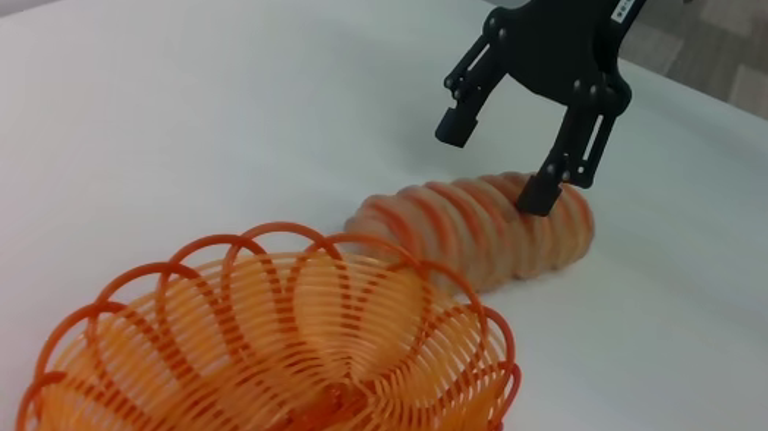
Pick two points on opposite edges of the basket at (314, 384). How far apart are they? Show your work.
Real span ≈ 16.0 cm
Edge pixels: (35, 375), (519, 375)
Span in pixels = 519 - 35 = 484 px
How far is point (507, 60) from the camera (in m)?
0.435
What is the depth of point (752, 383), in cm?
44.3
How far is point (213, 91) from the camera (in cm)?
52.5
